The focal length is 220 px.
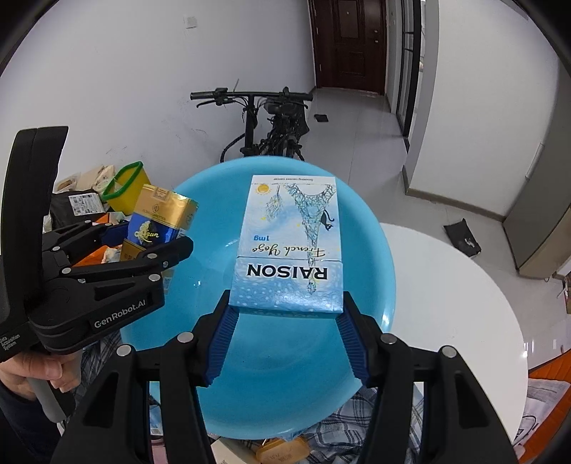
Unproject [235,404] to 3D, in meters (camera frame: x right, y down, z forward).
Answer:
(-0.048, 0.161, 0.165)

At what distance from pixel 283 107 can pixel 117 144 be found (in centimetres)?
88.6

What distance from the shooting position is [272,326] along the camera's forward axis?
0.271 meters

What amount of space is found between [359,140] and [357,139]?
0.028m

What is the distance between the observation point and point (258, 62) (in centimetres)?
139.5

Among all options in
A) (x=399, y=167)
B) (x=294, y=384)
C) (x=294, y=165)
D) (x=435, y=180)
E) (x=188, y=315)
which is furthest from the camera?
(x=399, y=167)

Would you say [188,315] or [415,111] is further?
[415,111]

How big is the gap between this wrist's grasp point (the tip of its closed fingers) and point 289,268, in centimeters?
3.2

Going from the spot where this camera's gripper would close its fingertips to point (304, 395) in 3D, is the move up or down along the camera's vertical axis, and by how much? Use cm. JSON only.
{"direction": "down", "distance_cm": 10.1}

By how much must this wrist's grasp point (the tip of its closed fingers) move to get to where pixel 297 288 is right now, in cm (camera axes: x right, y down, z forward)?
(0.5, -1.3, -2.9)

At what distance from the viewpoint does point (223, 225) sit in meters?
0.310

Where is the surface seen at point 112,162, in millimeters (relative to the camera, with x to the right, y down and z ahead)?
(-668, -299, 622)

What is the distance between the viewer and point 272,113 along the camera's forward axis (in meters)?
1.091

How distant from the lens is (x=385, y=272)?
0.557 feet

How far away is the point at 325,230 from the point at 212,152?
1327mm

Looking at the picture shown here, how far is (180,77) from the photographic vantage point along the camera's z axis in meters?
0.784

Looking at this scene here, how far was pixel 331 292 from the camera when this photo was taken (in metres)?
0.098

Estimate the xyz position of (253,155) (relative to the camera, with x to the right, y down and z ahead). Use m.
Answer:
(-0.135, -0.376, 0.923)

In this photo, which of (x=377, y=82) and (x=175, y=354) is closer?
(x=175, y=354)

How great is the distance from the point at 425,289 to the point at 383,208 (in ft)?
4.007

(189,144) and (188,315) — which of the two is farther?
(189,144)

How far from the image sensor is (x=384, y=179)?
157.7cm

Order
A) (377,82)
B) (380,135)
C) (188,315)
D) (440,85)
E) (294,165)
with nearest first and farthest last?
1. (294,165)
2. (188,315)
3. (440,85)
4. (380,135)
5. (377,82)

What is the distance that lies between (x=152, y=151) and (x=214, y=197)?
80.6cm

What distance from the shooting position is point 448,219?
49.56 inches

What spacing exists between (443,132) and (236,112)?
139.2 cm

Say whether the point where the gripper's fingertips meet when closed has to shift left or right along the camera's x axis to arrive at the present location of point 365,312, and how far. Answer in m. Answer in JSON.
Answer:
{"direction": "right", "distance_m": 0.070}
